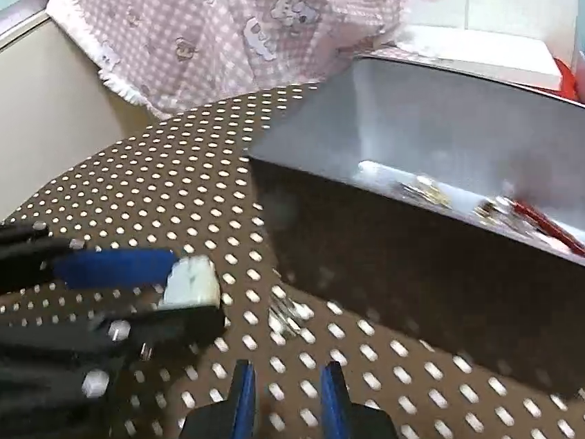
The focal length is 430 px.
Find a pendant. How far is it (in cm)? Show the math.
Location: (188, 284)
Endpoints: (166, 281), (218, 281)
Apparent span = 218 - 166 = 52 px
True span ≈ 2.4 cm
Distance = focal length * true span / apparent span = 430 * 2.4 / 52 = 19.8 cm
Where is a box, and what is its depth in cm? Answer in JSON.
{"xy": [458, 287], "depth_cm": 12.6}
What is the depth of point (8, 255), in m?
0.150
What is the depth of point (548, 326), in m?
0.113
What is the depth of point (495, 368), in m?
0.144
